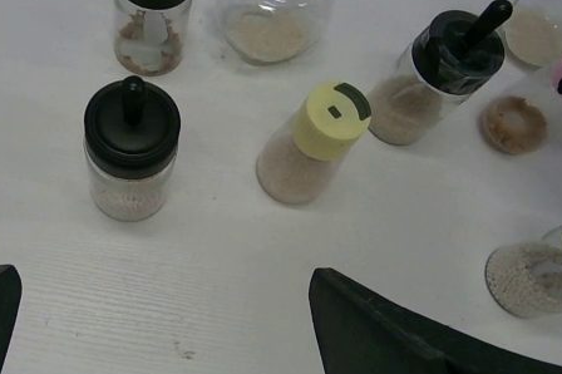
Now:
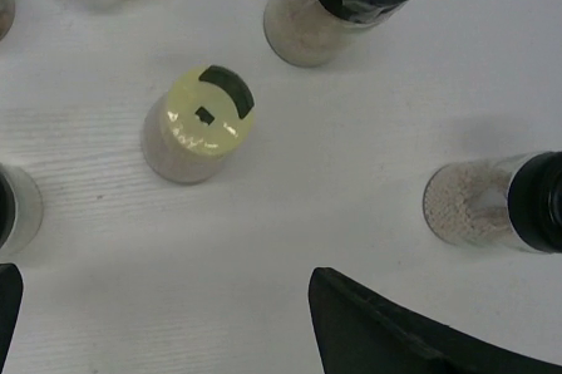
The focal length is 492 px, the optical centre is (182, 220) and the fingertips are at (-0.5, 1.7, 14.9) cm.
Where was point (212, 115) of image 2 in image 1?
[340, 112]
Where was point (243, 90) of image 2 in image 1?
[365, 103]
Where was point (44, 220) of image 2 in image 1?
[166, 203]
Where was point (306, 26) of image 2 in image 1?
[400, 106]
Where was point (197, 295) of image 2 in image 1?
[279, 298]
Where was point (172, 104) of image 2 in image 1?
[310, 101]
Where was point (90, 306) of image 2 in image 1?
[186, 283]
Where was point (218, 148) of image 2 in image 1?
[342, 135]
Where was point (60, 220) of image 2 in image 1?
[178, 206]
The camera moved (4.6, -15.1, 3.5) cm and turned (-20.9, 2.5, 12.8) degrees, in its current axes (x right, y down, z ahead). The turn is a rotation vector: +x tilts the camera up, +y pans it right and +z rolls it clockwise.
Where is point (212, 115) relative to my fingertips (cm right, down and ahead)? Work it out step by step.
Match in image 1: (340, 112)
Lens distortion: small
Corrected for the turn = (340, 112) rotated by (20.9, -2.5, -12.8) degrees = (288, -137)
Disparity in y = -137 - 115 = -252 px
Pixels from centre = -137 - 220 = -357 px
Depth = (focal length * move down - pixels from centre * move ahead) / disparity = (492 * (-15.1) - (-357) * 3.5) / (-252) = (-7429.2 - (-1249.5)) / (-252) = -6179.7 / (-252) = 24.5 cm
Right of the camera = (x - centre x) * depth / focal length = (212 - 182) * 24.5 / 492 = 1.5 cm
Down from the camera = (y - centre y) * depth / focal length = (115 - 220) * 24.5 / 492 = -5.2 cm
Offset = (right, down, depth) - fingertips = (1.5, -5.2, 24.5) - (-0.5, 1.7, 14.9) = (2.0, -6.9, 9.6) cm
Would the fingertips close on that exact spot? no
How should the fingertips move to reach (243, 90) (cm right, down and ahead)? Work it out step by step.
Match in image 1: (365, 103)
Lens distortion: small
Corrected for the turn = (365, 103) rotated by (20.9, -2.5, -12.8) degrees = (315, -156)
Disparity in y = -156 - 90 = -246 px
Pixels from centre = -156 - 220 = -376 px
Depth = (focal length * move down - pixels from centre * move ahead) / disparity = (492 * (-15.1) - (-376) * 3.5) / (-246) = (-7429.2 - (-1316)) / (-246) = -6113.2 / (-246) = 24.9 cm
Right of the camera = (x - centre x) * depth / focal length = (243 - 182) * 24.9 / 492 = 3.1 cm
Down from the camera = (y - centre y) * depth / focal length = (90 - 220) * 24.9 / 492 = -6.6 cm
Offset = (right, down, depth) - fingertips = (3.1, -6.6, 24.9) - (-0.5, 1.7, 14.9) = (3.6, -8.3, 10.0) cm
Would the fingertips close on that exact spot? no
